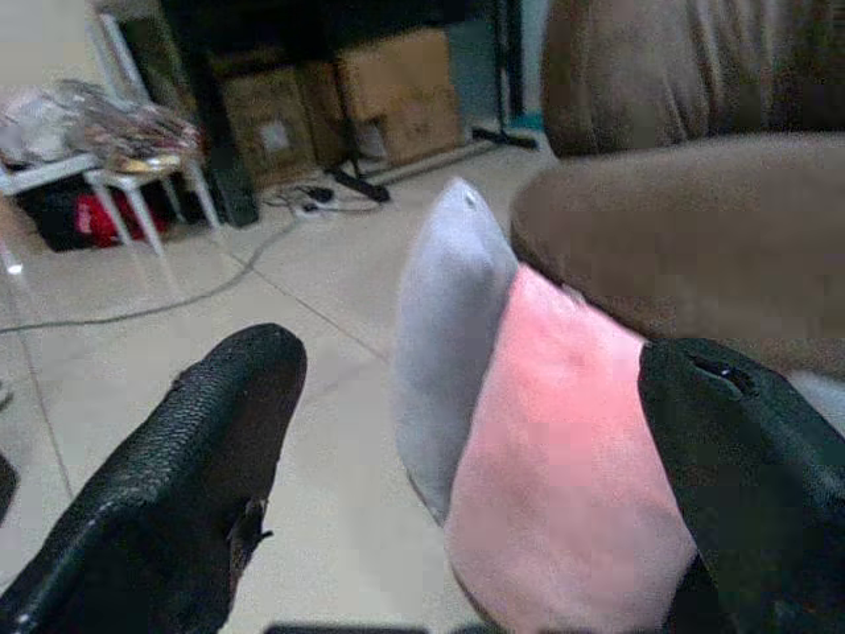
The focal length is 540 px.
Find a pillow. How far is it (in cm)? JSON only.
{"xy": [462, 264], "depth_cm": 55.7}
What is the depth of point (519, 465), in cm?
49.5
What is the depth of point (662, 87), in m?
0.714
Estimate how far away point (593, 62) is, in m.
0.688
